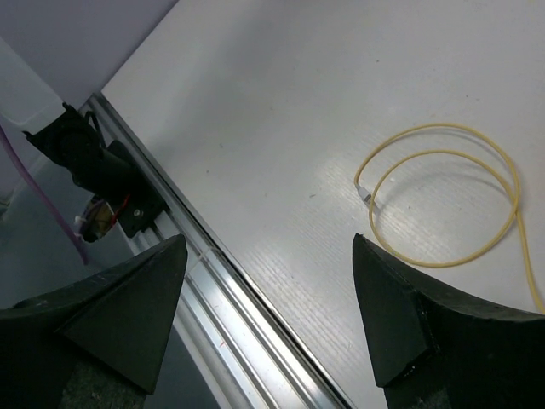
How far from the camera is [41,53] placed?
0.60 metres

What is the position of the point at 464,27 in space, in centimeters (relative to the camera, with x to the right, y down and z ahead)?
(19.8, -18.7, 35.4)

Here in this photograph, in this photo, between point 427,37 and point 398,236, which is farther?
point 427,37

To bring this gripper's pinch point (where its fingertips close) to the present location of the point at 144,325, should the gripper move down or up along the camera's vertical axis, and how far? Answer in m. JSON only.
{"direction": "down", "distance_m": 0.020}

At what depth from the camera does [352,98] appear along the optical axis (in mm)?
385

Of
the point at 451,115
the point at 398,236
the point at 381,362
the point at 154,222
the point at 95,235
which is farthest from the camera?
the point at 95,235

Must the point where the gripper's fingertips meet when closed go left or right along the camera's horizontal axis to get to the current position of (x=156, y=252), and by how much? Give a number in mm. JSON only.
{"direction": "left", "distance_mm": 39}

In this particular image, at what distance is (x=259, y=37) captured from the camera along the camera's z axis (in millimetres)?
509

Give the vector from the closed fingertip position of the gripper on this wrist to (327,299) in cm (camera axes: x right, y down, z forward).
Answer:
(5.0, 7.1, 16.2)

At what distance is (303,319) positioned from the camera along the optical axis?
31.4cm

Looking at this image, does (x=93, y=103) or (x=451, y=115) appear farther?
(x=93, y=103)

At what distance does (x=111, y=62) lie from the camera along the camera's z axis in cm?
67.7

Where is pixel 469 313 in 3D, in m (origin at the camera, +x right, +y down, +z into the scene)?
(0.037, 0.021, 0.064)

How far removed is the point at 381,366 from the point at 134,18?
2.517 ft

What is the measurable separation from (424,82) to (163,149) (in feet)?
1.22

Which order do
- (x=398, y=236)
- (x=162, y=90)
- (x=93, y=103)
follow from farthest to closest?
(x=93, y=103) > (x=162, y=90) > (x=398, y=236)

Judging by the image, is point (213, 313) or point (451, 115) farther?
point (213, 313)

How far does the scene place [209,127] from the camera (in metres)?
0.48

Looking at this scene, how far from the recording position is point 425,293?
0.270 feet

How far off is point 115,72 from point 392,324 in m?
0.77

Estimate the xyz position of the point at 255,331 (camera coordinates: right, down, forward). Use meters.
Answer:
(-0.023, 0.128, 0.330)

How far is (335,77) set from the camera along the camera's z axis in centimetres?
40.9

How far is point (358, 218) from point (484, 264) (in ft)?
0.37

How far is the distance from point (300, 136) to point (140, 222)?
244 millimetres

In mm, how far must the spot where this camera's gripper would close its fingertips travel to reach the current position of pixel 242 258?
228

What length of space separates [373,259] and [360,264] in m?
0.02

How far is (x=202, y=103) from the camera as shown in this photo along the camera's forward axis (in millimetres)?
511
